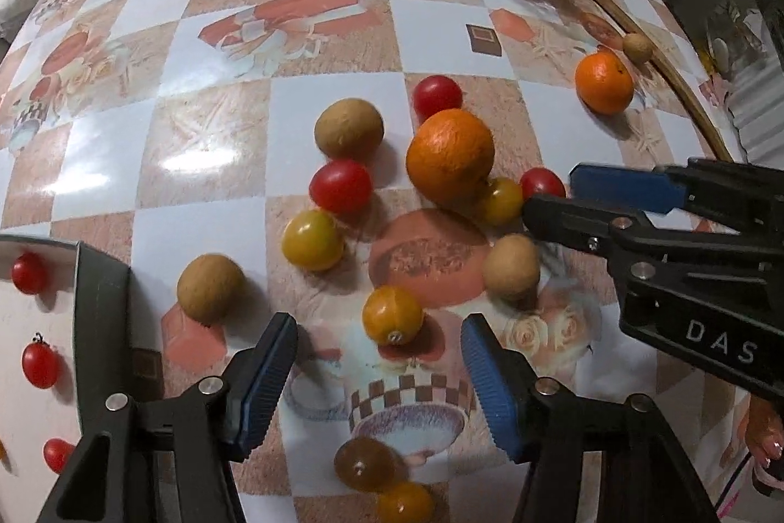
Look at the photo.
### To crop away whatever lies beyond the red tomato located at [342, 187], on the side opposite the brown fruit located at [207, 284], which edge of the image would you trim, left or right?
right

### In the camera image, the red tomato located at [342, 187] is present on which side of the brown fruit located at [207, 284]: left or right?
right

